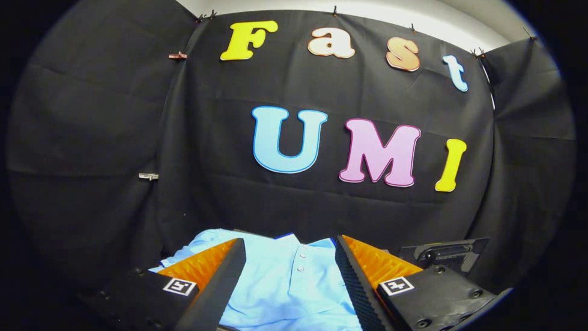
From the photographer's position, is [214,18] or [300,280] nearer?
[300,280]

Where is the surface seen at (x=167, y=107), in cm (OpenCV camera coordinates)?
(-62.7, -32.3, 79.2)

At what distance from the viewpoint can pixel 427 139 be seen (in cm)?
80.3

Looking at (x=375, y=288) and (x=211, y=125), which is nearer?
(x=375, y=288)

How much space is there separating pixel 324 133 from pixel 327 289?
2.341ft

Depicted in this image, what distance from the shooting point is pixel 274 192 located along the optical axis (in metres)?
0.861

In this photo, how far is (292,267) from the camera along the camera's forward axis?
0.275 metres

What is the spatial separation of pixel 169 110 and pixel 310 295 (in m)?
1.003

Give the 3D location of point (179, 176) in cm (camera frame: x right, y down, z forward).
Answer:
(-56.3, 7.1, 85.8)

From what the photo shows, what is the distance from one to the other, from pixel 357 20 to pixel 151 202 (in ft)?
5.143

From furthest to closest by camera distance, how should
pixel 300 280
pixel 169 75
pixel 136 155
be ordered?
pixel 169 75, pixel 136 155, pixel 300 280

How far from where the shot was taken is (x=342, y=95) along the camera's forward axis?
81.8 centimetres

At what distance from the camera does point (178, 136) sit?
0.837m

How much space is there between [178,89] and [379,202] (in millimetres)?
1171

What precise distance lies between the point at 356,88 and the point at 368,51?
0.886ft

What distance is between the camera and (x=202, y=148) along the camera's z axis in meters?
0.858

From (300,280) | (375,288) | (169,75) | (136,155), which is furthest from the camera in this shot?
(169,75)

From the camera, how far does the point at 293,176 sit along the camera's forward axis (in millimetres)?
853

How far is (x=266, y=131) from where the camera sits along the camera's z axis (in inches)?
33.13

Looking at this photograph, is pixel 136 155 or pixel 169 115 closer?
pixel 136 155

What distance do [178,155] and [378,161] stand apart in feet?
3.102

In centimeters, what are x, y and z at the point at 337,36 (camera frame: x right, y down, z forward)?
(22.6, -75.9, 78.8)

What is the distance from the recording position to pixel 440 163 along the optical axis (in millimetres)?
804
